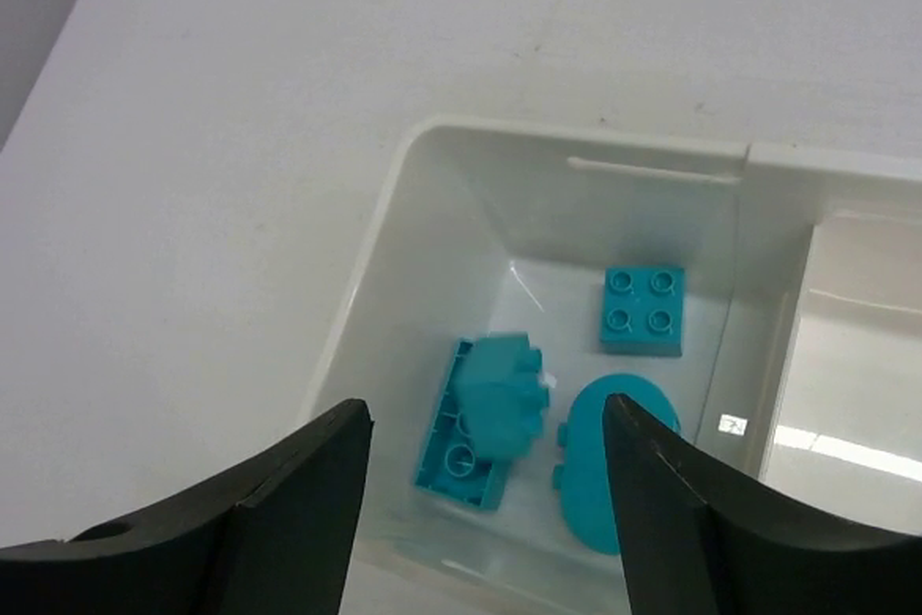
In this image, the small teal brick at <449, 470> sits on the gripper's left.
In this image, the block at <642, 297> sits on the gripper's right.
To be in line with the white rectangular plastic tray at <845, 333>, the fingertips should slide 133 millimetres to the right.
